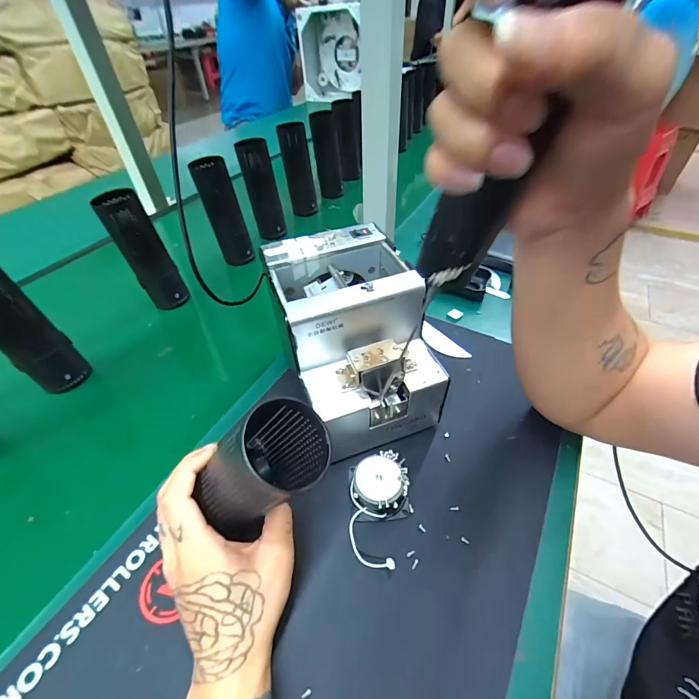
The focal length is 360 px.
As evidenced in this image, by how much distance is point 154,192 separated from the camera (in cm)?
79.6

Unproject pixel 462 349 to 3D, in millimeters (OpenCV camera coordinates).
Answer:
(143, 0, 447)

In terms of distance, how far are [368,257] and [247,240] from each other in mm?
346

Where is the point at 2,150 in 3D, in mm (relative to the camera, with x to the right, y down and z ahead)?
(-1401, -803, 1434)

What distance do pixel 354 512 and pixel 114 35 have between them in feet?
7.62

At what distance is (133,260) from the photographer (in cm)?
50.2

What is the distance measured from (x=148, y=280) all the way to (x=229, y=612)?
46.5cm

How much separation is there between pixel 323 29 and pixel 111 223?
1.54 metres

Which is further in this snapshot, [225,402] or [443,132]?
[225,402]

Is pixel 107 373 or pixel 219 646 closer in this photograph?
pixel 219 646

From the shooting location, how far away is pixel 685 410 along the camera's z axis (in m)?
0.26

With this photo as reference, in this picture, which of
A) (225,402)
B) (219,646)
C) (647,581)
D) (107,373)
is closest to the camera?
(219,646)

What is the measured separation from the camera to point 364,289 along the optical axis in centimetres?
30.2

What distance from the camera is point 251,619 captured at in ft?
0.71

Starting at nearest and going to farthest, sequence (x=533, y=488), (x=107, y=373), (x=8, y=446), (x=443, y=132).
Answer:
(x=443, y=132) → (x=533, y=488) → (x=8, y=446) → (x=107, y=373)

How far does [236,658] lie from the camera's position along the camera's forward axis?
20.9 cm

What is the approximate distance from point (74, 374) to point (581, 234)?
21.31 inches

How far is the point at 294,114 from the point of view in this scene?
61.40 inches

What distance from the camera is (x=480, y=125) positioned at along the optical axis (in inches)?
5.26

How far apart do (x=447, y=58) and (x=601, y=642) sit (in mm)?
499

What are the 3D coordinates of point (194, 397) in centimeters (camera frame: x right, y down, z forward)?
(-26.5, 8.2, 60.8)

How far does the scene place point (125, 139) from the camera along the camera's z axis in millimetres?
715

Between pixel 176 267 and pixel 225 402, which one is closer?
pixel 176 267
